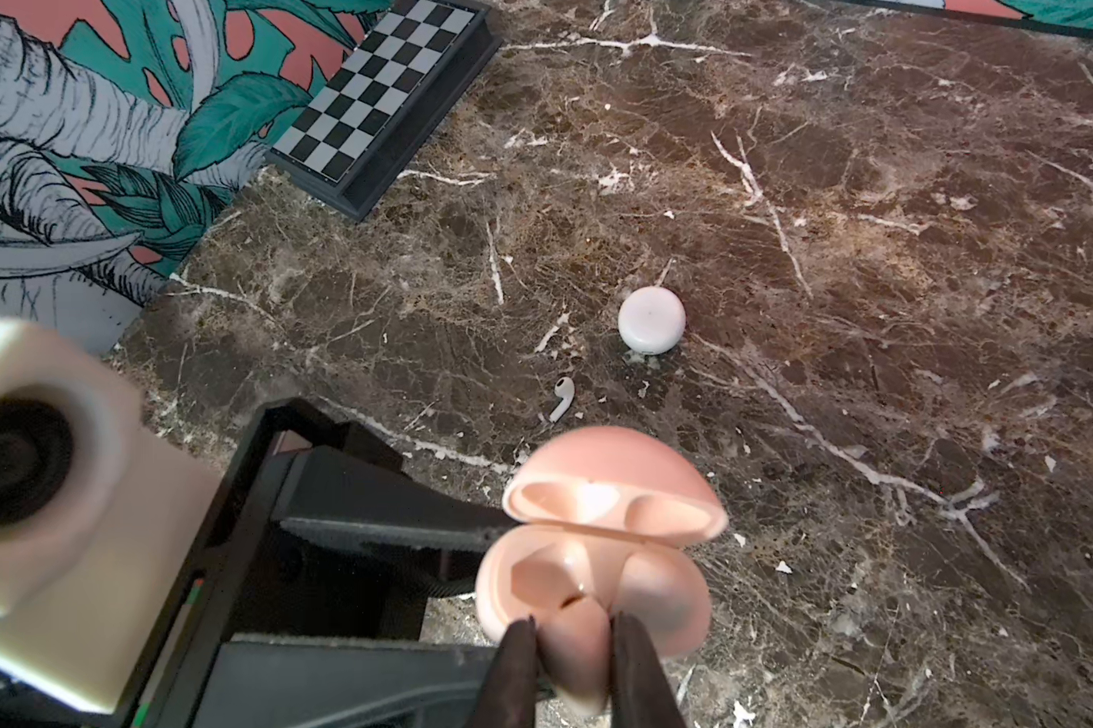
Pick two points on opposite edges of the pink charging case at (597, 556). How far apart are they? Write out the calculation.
True span ≈ 5.1 cm
Opposite edges: (509, 483), (701, 642)
Span in the image = √((701 - 509)² + (642 - 483)²) = 249 px
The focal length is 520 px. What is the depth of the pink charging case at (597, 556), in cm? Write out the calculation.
Distance = focal length · true span / span in the image = 520 · 5.1 / 249 = 10.7 cm
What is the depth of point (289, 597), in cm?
12.9
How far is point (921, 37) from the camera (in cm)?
43.8
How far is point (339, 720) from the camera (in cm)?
10.3
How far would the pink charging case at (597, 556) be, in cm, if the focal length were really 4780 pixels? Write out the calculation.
Distance = focal length · true span / span in the image = 4780 · 5.1 / 249 = 97.9 cm
